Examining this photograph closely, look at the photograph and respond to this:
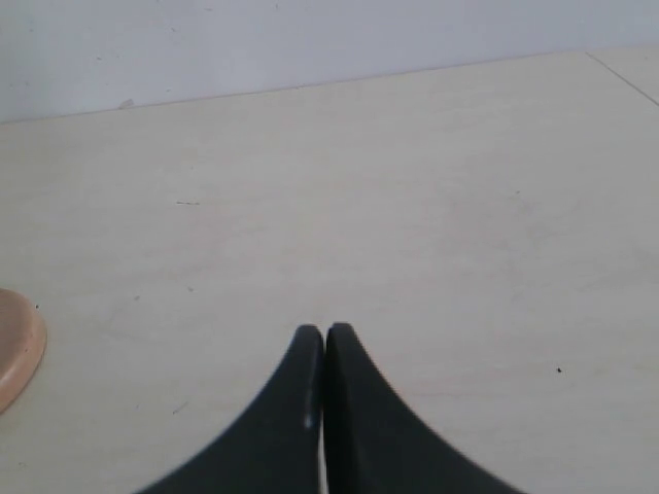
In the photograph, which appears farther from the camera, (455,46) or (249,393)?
(455,46)

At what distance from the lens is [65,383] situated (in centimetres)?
31.9

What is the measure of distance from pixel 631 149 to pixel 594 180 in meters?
0.067

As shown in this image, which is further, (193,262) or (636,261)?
(193,262)

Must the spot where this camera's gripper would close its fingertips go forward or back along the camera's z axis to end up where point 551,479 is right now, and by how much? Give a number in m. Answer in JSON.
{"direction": "forward", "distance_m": 0.123}

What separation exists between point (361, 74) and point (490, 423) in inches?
19.23

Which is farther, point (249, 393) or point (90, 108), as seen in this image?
point (90, 108)

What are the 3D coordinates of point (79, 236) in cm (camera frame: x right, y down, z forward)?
(-21.5, 0.9, 44.2)

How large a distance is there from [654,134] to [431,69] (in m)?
0.272

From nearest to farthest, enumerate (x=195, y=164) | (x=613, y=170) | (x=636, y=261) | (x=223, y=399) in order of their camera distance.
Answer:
(x=223, y=399) < (x=636, y=261) < (x=613, y=170) < (x=195, y=164)

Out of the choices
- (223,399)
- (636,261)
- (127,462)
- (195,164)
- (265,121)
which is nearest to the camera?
(127,462)

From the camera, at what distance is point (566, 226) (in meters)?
0.385

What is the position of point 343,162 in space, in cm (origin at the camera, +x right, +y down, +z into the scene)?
(1.5, -6.3, 49.7)

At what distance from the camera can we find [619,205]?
399mm

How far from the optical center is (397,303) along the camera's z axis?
342 mm

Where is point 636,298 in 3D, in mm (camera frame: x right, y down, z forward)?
(195, 46, 324)

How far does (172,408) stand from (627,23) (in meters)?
0.683

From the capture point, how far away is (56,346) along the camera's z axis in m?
0.345

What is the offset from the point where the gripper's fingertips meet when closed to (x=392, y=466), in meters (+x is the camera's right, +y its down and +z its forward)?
(0.009, -0.002, -0.056)

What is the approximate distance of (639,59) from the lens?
61.1cm

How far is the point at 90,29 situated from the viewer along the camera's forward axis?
591 mm

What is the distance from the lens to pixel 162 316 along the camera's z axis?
1.169 ft

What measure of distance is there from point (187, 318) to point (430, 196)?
0.222 m

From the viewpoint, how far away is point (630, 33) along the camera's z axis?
0.650 m

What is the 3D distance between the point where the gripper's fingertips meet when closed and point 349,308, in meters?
0.224

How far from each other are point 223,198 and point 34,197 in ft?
0.639

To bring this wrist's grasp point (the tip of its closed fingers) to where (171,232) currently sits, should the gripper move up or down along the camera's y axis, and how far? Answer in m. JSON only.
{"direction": "up", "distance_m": 0.027}
